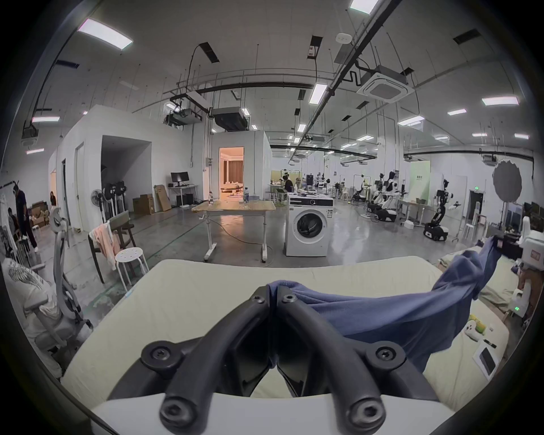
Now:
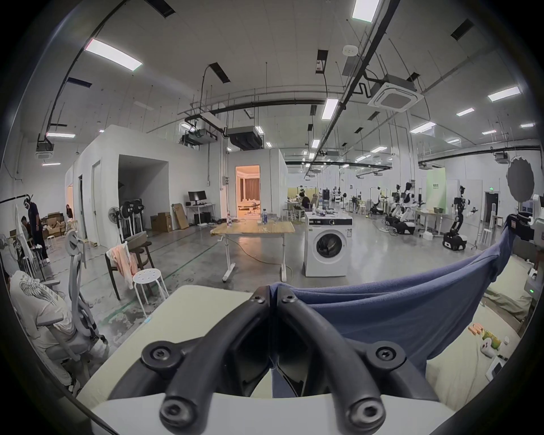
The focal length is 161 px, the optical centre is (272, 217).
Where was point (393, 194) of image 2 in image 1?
[376, 182]
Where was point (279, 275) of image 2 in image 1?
[260, 254]
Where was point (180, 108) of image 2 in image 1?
[166, 87]
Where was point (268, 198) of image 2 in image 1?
[251, 181]
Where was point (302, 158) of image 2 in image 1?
[287, 142]
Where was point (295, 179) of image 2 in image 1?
[279, 163]
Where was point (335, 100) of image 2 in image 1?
[324, 86]
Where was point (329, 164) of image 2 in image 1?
[314, 150]
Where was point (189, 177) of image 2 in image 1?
[172, 158]
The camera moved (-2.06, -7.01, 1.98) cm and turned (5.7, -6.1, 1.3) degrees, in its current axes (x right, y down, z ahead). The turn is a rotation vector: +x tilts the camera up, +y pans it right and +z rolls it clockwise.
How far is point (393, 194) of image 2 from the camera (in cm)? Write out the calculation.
In image 1: (376, 182)
Lens distortion: too large to triangulate
Estimated depth ≈ 480.1 cm
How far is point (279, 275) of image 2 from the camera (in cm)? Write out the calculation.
In image 1: (260, 254)
Lens distortion: small
Without the rotation = (260, 254) rotated by (-5.7, 6.1, -1.3) degrees = (278, 271)
Parallax in y = 271 - 275 = -4 px, too small to triangulate
Estimated depth ≈ 217.5 cm
